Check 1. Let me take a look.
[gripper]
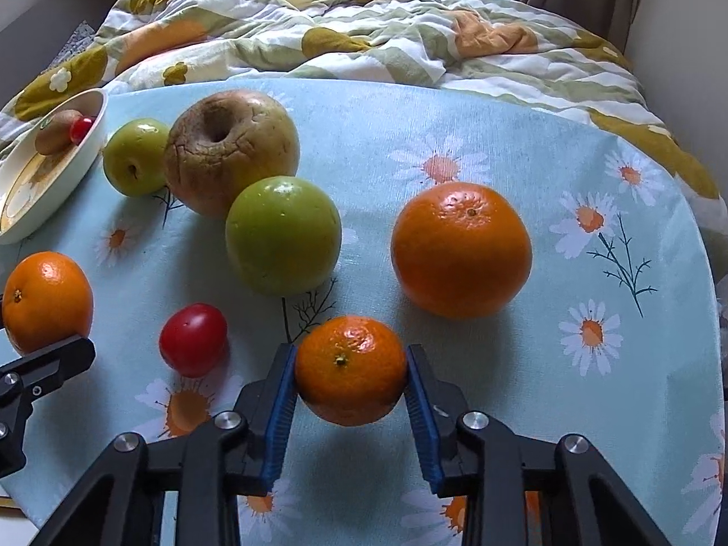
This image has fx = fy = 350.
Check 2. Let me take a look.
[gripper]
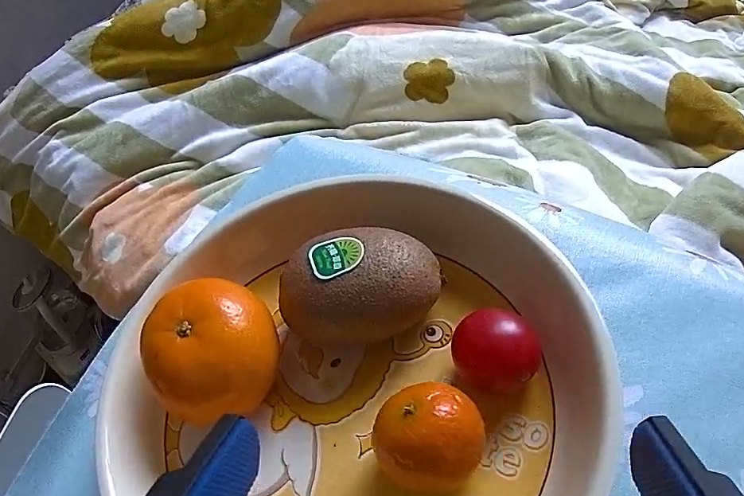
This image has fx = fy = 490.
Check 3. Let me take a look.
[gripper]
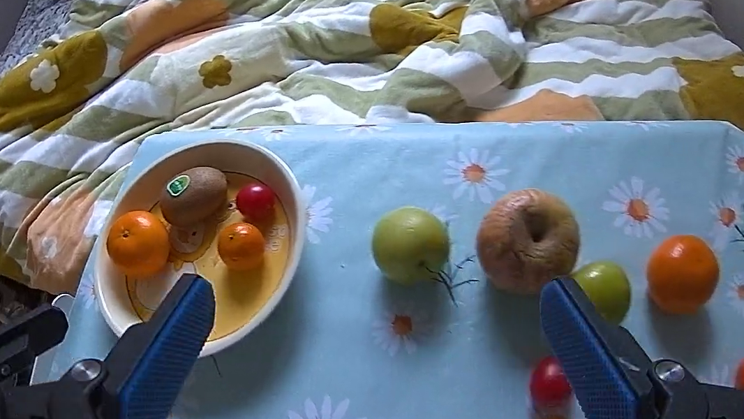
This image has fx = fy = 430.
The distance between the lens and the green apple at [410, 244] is 0.278 metres.
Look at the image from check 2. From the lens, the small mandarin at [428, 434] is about 0.145 metres away.
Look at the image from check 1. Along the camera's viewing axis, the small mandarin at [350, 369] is 0.096 metres out.
